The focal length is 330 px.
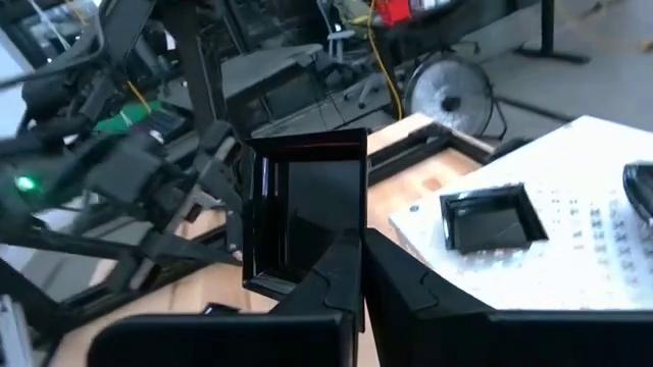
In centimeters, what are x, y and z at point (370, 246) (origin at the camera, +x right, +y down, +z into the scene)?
(1.0, 1.7, 8.8)

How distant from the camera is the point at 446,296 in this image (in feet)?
0.203

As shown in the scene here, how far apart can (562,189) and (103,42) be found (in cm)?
45.0

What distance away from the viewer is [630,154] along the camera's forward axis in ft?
0.849

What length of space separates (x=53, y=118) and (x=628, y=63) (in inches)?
118.98

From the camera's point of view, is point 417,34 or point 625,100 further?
point 417,34

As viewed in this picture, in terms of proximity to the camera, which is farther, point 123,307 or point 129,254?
point 123,307

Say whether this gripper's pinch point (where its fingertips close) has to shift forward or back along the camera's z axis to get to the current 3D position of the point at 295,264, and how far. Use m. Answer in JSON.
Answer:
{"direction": "forward", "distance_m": 0.029}

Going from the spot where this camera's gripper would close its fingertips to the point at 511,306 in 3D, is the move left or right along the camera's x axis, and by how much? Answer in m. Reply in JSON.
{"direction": "right", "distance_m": 0.096}

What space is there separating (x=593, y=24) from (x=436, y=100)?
2152mm

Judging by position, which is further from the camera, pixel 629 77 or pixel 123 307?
pixel 629 77

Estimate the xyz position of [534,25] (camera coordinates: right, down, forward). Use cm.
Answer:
(196.1, -153.1, 317.2)

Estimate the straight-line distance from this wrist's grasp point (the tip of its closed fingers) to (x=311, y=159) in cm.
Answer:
4.1

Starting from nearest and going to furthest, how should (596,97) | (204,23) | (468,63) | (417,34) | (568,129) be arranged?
(568,129), (204,23), (468,63), (596,97), (417,34)

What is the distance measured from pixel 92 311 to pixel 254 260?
57.4 centimetres

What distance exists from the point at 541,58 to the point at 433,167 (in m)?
2.793

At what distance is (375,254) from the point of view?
8.3cm

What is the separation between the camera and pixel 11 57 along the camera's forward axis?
2266mm

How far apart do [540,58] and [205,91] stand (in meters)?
3.032

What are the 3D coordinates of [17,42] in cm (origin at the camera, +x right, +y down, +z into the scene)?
(-219.0, -98.5, 228.3)

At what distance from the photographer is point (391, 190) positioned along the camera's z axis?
0.559 meters

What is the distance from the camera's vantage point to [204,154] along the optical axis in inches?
12.54

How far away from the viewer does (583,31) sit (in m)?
2.824

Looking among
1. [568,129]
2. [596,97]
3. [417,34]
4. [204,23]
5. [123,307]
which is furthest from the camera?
[417,34]

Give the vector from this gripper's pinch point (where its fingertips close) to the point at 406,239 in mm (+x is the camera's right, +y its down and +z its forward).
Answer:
(50, 27, 161)

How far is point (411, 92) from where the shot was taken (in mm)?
1862

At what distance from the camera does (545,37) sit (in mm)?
2683
